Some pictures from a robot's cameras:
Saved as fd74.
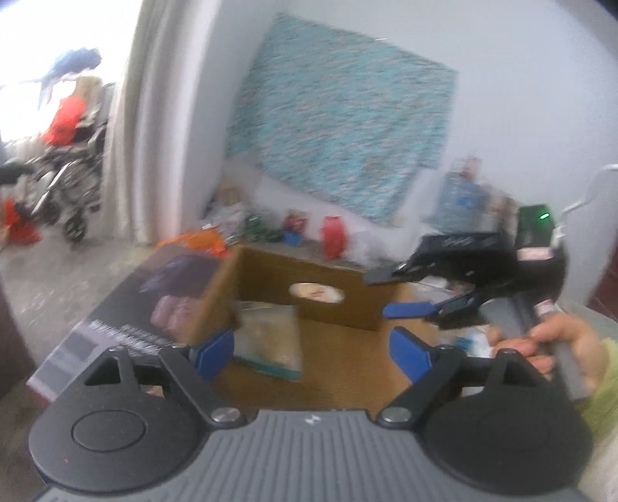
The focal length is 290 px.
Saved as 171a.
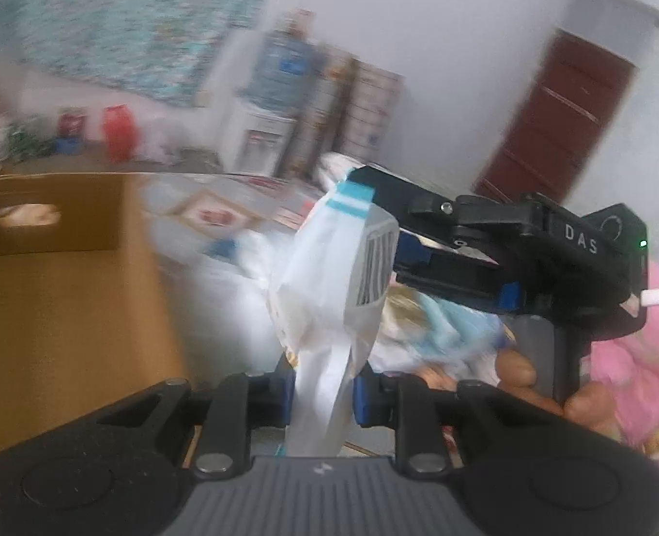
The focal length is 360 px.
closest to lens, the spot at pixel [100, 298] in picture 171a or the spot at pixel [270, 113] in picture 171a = The spot at pixel [100, 298] in picture 171a.
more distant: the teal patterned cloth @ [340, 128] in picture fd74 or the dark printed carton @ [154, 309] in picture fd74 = The teal patterned cloth.
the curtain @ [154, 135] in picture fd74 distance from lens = 1.14 m.
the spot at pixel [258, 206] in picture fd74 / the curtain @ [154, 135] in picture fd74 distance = 0.90 m.
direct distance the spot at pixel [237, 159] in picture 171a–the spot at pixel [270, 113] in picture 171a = 0.28 m.
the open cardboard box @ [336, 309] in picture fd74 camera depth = 0.47 m.
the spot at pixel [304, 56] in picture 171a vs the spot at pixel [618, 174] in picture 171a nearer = The spot at pixel [304, 56] in picture 171a.
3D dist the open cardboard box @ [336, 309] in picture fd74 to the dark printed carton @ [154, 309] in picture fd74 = 0.33 m.
